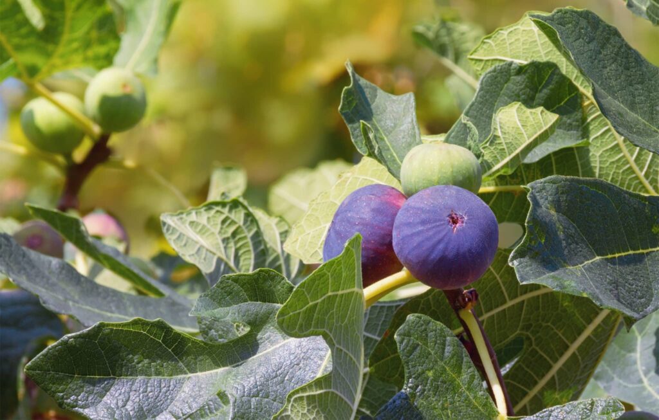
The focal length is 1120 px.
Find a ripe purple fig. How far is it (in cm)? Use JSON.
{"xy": [446, 236], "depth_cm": 49.5}
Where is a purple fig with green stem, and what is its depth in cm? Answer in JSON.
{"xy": [372, 228], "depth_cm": 52.3}
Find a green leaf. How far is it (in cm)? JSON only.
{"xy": [519, 336], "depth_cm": 58.5}
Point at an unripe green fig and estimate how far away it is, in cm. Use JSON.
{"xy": [439, 168], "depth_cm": 51.7}
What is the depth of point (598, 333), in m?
0.58
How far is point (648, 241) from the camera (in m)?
0.52
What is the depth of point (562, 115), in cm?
58.0
